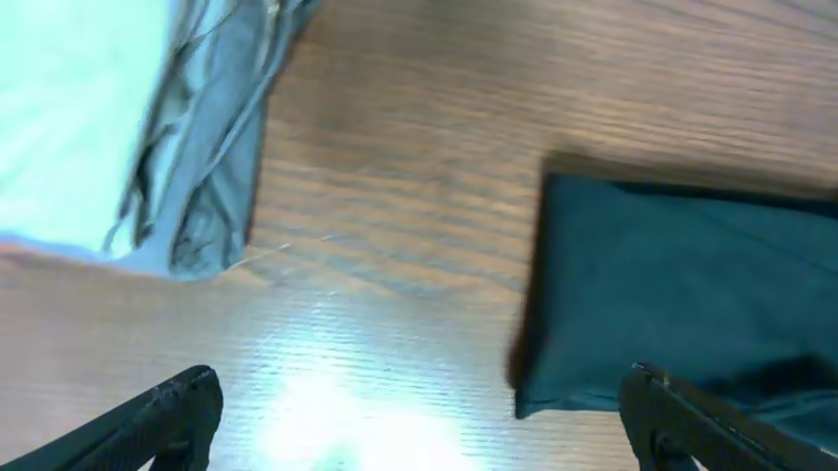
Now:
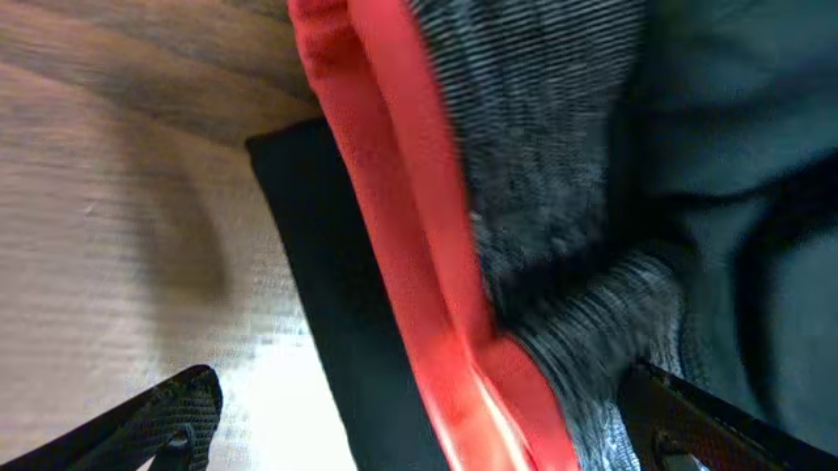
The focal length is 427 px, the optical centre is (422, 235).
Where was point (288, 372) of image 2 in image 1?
[397, 384]
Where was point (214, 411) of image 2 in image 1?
on the gripper
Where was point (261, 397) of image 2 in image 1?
[384, 396]
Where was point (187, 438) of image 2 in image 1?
on the gripper
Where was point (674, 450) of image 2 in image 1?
on the gripper
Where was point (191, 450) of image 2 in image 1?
on the gripper
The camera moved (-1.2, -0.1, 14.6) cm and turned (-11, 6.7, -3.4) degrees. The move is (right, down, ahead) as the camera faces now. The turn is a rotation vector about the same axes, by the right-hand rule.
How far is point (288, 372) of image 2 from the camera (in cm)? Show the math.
Match in image 1: (397, 384)
Lens distortion: small
Corrected for the turn = (397, 384) rotated by (11, -6.7, 3.4) degrees = (342, 295)
Disparity in y = 295 - 372 = -77 px
Pixels from centre = 295 - 235 = 60 px
Depth = (focal length · move down - pixels from centre · move ahead) / disparity = (427 · (-0.1) - 60 · 14.6) / (-77) = (-42.7 - 876) / (-77) = -918.7 / (-77) = 11.9 cm
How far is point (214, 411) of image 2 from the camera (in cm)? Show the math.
Match in image 1: it moves with the camera, so can't triangulate
Depth by eye ≈ 9.3 cm
